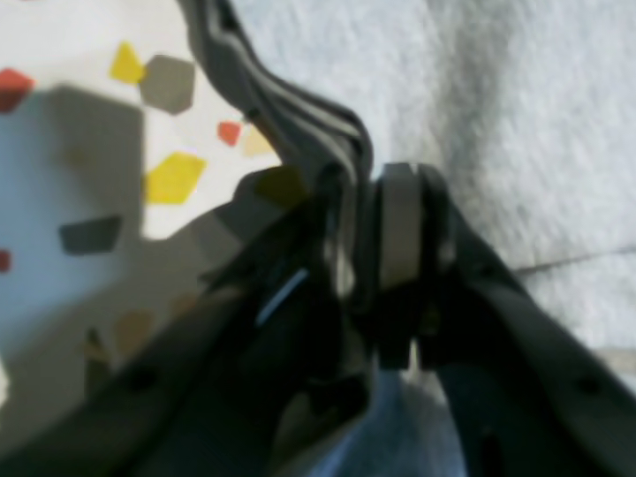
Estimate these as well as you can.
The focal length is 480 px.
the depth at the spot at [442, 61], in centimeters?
13.0 cm from the camera.
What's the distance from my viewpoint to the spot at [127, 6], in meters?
0.121 m or so.
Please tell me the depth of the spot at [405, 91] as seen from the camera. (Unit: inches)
The camera is 4.9 in from the spot at [405, 91].
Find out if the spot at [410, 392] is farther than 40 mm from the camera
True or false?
true
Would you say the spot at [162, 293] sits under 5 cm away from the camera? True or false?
false
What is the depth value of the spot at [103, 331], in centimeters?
I'd estimate 11.5 cm.
